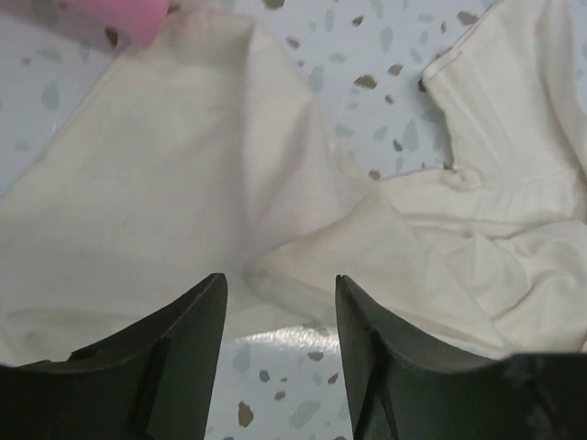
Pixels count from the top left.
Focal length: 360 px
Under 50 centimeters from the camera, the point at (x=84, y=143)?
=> yes
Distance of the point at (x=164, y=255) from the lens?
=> 24.2 centimeters
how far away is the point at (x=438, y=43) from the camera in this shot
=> 30.1 centimeters
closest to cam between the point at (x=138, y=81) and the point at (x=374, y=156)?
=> the point at (x=138, y=81)
